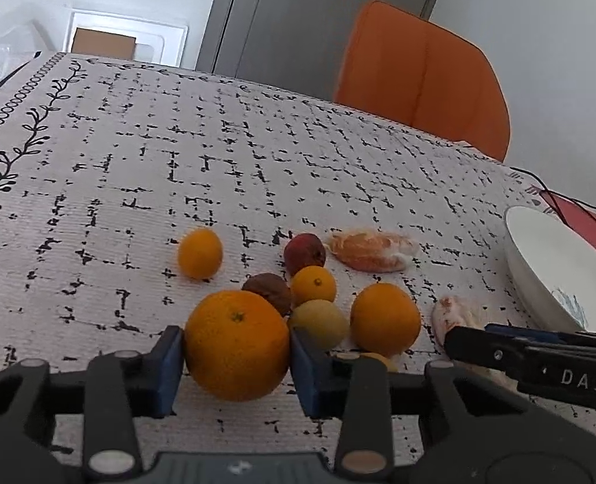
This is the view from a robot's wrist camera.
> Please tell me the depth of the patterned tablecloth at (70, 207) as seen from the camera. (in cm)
20.5 centimetres.
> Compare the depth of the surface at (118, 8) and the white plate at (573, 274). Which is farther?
The surface at (118, 8).
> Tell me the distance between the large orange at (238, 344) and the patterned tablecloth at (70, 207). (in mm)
142 millimetres.
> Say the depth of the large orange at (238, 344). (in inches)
4.7 inches.
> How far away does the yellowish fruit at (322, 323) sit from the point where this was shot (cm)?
18.7 centimetres.
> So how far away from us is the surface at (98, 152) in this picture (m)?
0.257 metres.
